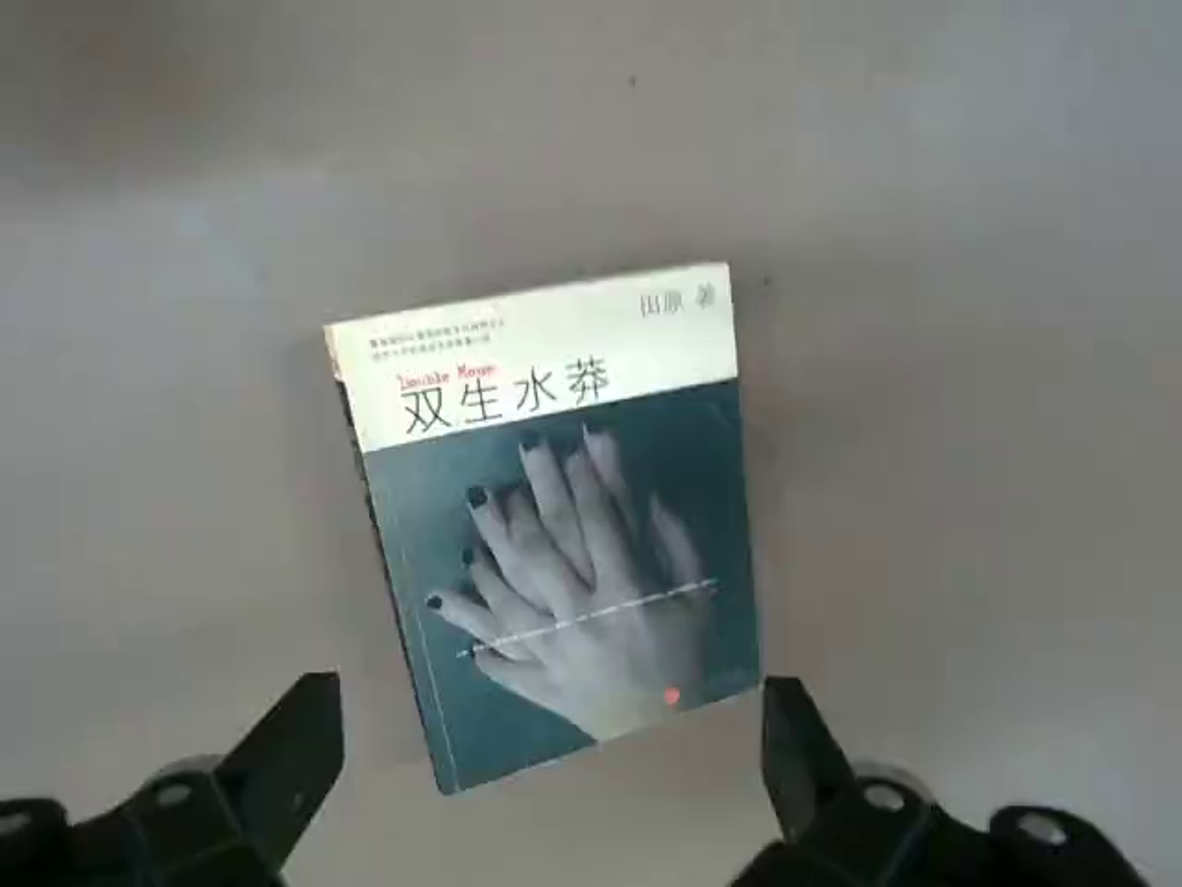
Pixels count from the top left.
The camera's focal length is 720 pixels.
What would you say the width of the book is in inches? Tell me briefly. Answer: In reality, the book is 6.4 inches wide.
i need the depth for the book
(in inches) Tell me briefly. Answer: The z-distance from the camera to the book is 11.9 inches.
